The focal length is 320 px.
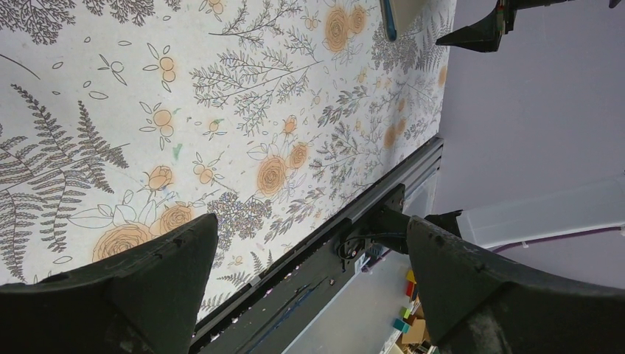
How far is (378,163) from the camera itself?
507 millimetres

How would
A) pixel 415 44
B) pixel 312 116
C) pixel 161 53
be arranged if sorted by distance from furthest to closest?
pixel 415 44, pixel 312 116, pixel 161 53

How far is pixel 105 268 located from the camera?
8.1 centimetres

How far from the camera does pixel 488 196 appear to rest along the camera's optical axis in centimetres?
72.7

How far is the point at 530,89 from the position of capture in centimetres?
58.5

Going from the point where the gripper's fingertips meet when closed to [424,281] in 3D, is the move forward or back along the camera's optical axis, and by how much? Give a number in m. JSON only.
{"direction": "back", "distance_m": 0.028}

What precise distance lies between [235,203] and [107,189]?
0.365 ft

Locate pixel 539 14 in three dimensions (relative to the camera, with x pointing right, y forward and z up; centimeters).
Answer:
(38.2, 53.1, 28.1)

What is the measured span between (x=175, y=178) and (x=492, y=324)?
0.228 meters

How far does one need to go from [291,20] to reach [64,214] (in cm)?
23.5

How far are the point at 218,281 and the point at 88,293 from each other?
0.261 m

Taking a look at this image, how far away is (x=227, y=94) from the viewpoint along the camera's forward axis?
25.9cm

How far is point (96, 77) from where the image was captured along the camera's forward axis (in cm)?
18.6

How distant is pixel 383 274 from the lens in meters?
0.670

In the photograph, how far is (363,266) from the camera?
57.3 cm

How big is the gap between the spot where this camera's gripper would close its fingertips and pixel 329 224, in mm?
306

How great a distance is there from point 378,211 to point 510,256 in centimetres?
43.1

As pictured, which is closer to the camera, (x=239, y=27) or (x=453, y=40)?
(x=239, y=27)

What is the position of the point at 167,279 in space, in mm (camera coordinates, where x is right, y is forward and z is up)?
(-45, 98, -31)

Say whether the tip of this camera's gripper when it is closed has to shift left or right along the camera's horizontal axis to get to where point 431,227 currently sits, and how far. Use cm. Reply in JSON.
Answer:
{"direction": "right", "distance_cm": 4.7}

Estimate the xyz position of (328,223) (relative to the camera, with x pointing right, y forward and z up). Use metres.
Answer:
(0.020, 0.448, -0.061)

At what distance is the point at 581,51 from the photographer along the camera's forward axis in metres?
0.520

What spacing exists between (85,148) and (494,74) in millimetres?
671

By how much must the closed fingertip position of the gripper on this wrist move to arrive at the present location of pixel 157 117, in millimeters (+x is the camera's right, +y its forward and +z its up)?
(-107, 70, 63)

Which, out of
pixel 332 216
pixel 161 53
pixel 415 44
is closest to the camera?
pixel 161 53

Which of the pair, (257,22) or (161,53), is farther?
(257,22)
